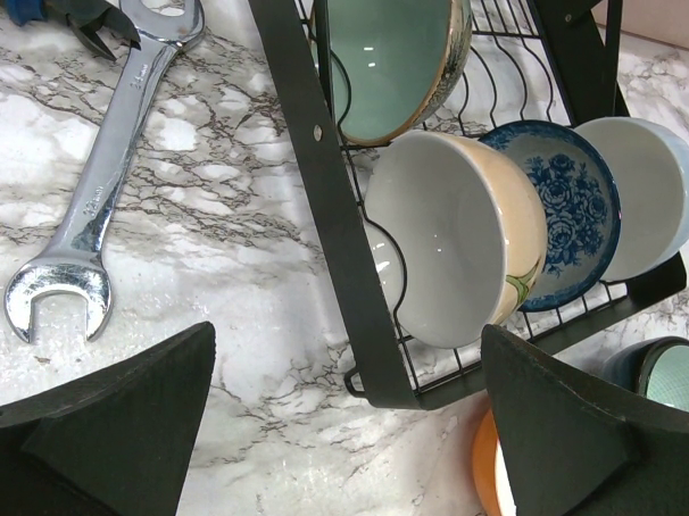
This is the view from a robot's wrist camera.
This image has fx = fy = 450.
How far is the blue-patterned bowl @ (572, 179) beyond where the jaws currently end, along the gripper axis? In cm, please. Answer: 15.2 cm
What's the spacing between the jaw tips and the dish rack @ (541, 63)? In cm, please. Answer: 40.1 cm
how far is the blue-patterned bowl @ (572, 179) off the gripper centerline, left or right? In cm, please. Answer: 14.0 cm to the right
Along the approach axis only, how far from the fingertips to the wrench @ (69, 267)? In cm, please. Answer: 6.3 cm
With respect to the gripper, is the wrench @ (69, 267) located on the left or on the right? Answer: Left
